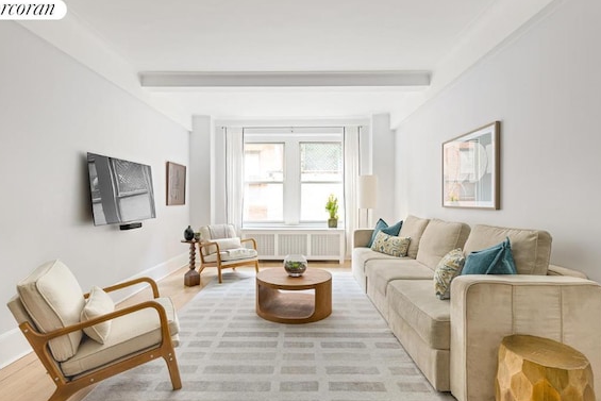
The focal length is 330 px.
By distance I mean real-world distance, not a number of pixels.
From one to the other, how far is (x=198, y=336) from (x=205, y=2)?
9.15ft

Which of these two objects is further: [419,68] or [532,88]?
[419,68]

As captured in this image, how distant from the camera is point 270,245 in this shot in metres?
6.23

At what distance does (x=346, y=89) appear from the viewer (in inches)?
172

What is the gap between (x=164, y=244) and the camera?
4984mm

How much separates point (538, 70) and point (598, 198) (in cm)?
103

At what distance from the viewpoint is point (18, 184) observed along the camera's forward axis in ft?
7.96

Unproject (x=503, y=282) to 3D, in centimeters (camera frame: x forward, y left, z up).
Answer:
(182, -109, -44)

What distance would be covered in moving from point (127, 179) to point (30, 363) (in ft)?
6.52

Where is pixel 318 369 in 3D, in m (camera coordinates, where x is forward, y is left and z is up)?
(2.27, -0.12, -1.16)

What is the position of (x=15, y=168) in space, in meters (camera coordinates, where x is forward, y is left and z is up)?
(2.40, 2.10, 0.23)

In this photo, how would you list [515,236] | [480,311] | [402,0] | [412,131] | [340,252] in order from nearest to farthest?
[480,311] < [515,236] < [402,0] < [412,131] < [340,252]

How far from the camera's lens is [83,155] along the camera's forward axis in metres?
3.15

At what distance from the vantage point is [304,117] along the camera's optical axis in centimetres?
628

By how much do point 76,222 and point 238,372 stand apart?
2.10m

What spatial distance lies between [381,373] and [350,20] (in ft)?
9.51

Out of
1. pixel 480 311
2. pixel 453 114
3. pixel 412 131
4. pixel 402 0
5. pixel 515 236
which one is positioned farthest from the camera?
pixel 412 131

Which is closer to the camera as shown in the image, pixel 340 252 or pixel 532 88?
pixel 532 88

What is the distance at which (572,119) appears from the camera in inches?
84.7

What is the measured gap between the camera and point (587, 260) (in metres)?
2.03

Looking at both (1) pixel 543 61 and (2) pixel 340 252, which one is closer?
(1) pixel 543 61

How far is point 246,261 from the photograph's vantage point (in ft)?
16.1

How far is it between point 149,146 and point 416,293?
3.87 meters
